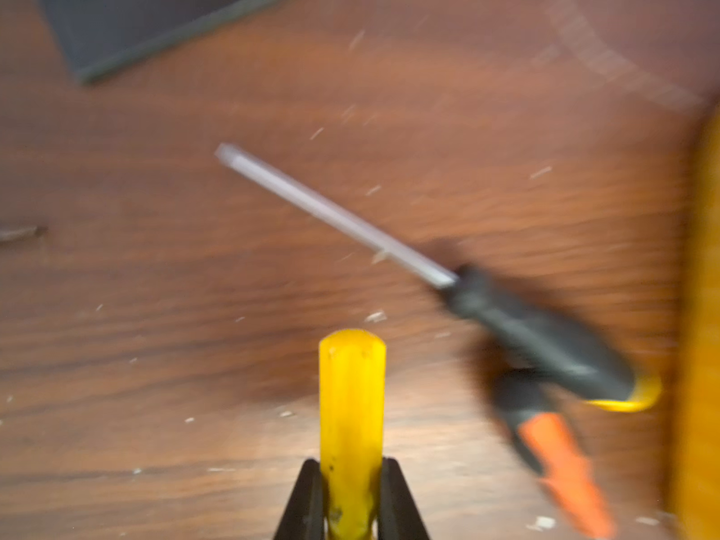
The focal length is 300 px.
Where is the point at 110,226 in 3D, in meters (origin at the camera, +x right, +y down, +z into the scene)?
(-0.095, -0.015, 0.113)

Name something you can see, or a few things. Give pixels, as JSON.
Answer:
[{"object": "yellow-handled screwdriver", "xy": [351, 397]}]

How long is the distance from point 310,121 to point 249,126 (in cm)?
2.4

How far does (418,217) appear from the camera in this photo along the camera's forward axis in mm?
129

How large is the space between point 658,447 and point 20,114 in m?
0.303

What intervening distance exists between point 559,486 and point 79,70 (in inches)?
9.29

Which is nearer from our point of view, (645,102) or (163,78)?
(163,78)

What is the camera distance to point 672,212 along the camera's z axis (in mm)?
145

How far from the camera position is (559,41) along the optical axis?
0.136 metres

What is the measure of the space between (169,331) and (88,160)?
66mm

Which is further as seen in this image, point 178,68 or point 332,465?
point 178,68

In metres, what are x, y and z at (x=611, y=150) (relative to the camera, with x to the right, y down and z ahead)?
(0.110, -0.049, 0.141)

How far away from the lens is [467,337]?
0.134 metres

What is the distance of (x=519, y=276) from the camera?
0.136 meters

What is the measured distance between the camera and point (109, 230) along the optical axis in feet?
0.369

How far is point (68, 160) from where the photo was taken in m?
0.110

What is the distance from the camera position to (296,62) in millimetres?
121

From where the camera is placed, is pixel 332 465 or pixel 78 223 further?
pixel 78 223
